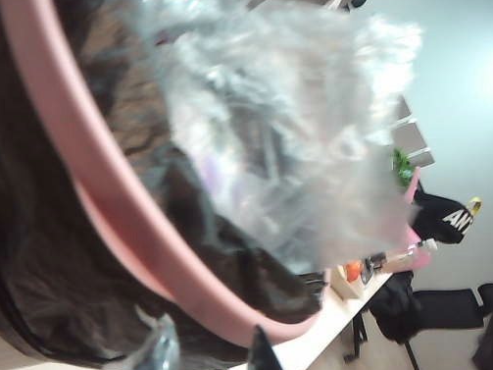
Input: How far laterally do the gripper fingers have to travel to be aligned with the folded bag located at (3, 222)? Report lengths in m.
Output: left 0.08 meters
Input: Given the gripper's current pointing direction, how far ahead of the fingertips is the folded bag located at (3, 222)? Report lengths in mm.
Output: 58 millimeters
